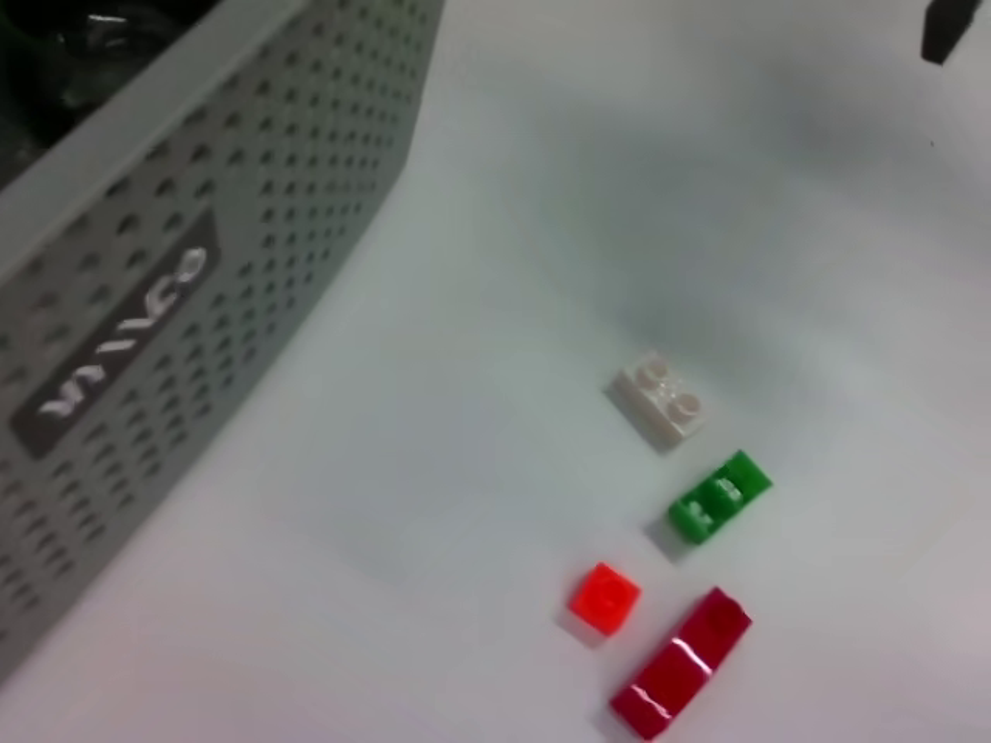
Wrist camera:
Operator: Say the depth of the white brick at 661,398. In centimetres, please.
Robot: That's 31.8 cm.
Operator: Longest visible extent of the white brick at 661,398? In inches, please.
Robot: About 1.2 in, I think.
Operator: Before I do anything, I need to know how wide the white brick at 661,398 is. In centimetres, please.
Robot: roughly 1.7 cm
